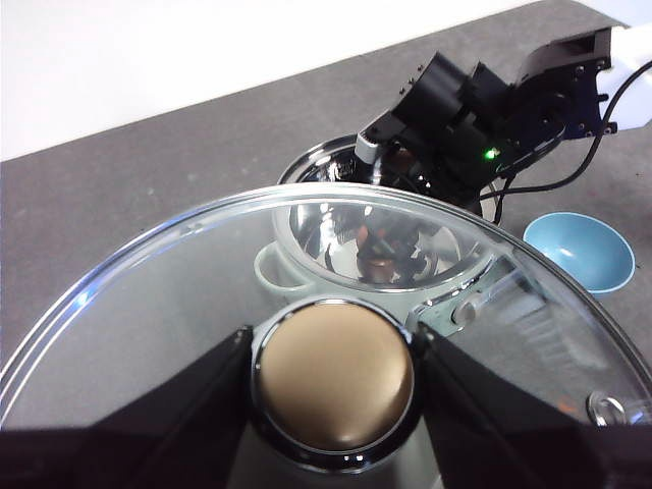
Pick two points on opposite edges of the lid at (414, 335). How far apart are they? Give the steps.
True span ≈ 21.7 cm
Endpoints: (26, 335), (627, 335)
Apparent span = 627 − 26 = 601 px
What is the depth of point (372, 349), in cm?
10.7
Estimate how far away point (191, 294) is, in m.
0.19
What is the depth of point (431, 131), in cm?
37.5
